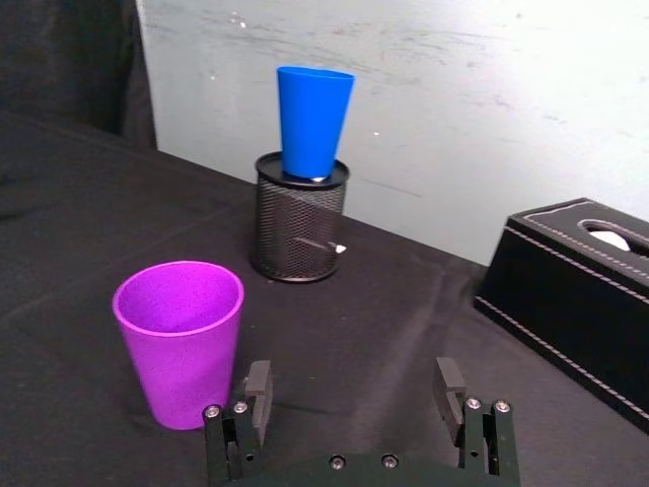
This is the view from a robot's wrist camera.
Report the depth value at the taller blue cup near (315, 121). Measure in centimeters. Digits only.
31.0
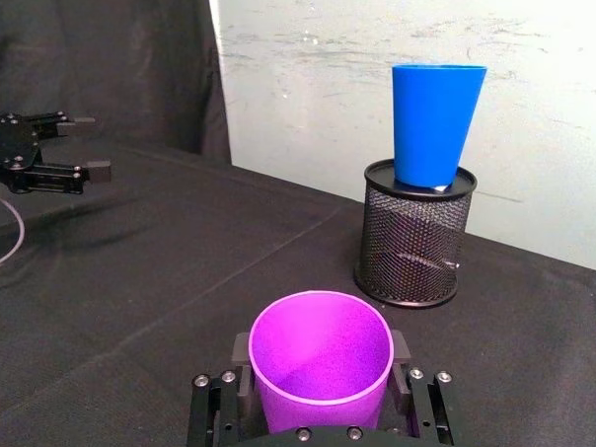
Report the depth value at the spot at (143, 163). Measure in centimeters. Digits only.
66.4
